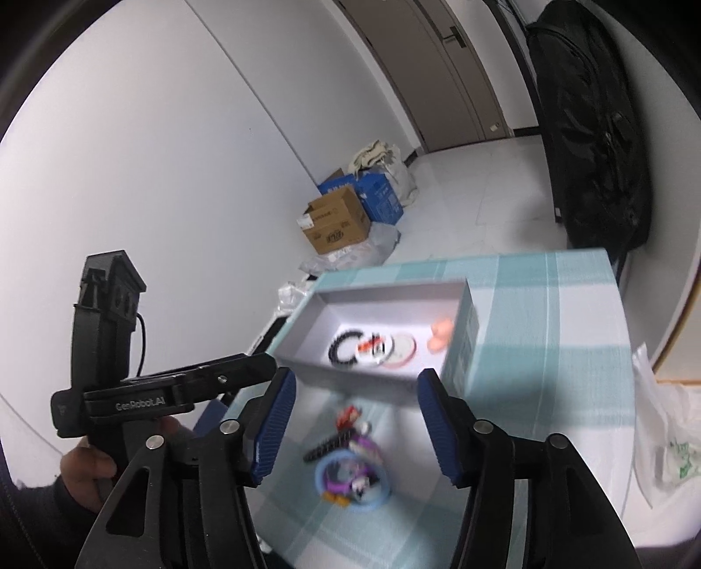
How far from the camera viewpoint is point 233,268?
1030mm

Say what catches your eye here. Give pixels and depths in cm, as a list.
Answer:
- tray (465, 346): 20.2 cm

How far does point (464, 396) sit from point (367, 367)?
0.11 metres

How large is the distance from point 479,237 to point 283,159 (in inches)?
39.39

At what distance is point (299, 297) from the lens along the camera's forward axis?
3.770ft

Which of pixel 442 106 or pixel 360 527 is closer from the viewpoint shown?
pixel 360 527

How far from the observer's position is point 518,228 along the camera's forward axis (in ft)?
3.08

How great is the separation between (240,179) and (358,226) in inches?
22.53

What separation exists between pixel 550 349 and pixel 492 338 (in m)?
0.06

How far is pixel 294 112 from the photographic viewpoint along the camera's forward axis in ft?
3.93

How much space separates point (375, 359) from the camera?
272 millimetres

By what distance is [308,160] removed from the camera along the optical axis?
1.31 m

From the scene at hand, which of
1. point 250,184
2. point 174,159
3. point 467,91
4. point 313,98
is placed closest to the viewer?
point 174,159

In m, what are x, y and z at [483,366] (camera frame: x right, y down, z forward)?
(0.111, 0.055, 0.215)

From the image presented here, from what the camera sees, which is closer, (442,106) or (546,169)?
(546,169)

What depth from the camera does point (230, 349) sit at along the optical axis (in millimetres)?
1027

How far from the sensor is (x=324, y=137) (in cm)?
138.6

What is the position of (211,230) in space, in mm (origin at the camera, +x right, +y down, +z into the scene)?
(-585, -292, 939)
